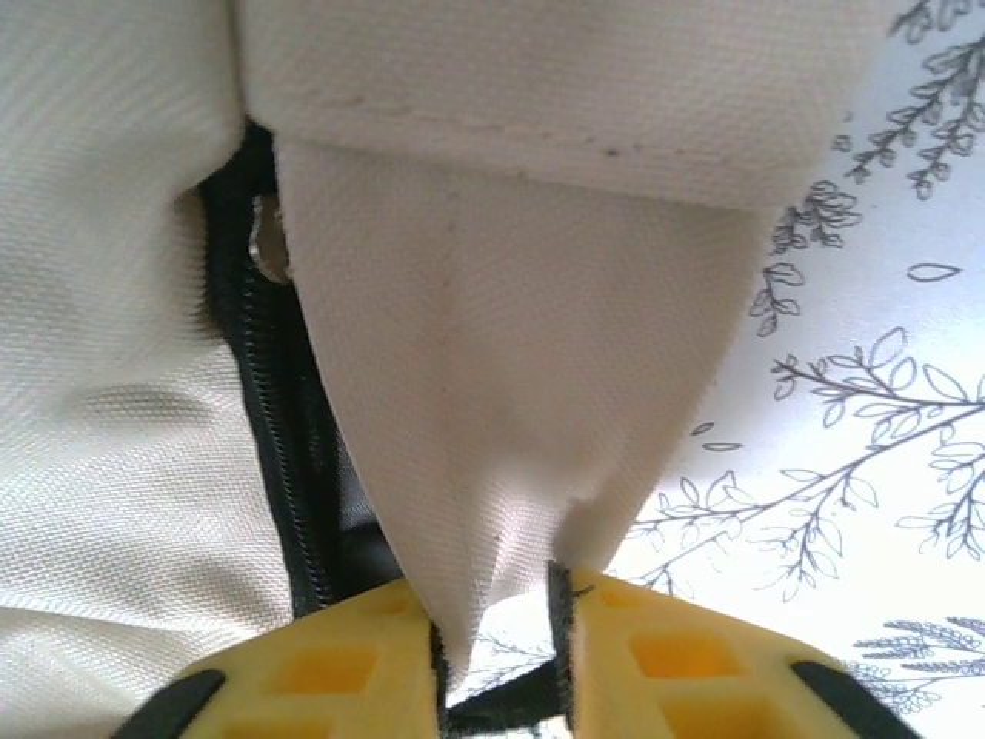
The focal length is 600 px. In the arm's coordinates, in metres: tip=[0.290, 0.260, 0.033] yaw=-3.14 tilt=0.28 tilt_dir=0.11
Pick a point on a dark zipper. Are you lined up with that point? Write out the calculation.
Dark zipper: at (285, 447)
Where the gripper would land: (507, 589)
Offset right in the image: about -0.029 m
Offset up in the image: about 0.027 m
Image right, in the arm's axes = (cos(yaw), sin(yaw)) = (cos(-3.14), sin(-3.14)) = (-1.000, -0.002)
Image up, in the arm's axes = (-sin(yaw), cos(yaw)) = (0.002, -1.000)
Move = offset right * image right + offset up * image up = -0.029 * (-1.000, -0.002) + 0.027 * (0.002, -1.000) = (0.029, -0.027) m
Target = tip + move = (0.290, 0.260) + (0.029, -0.027) = (0.319, 0.233) m
Length of the move = sqrt(0.029^2 + (-0.027)^2) = 0.040 m
Lined up (within 0.02 m)? 0.040 >= 0.02, so no
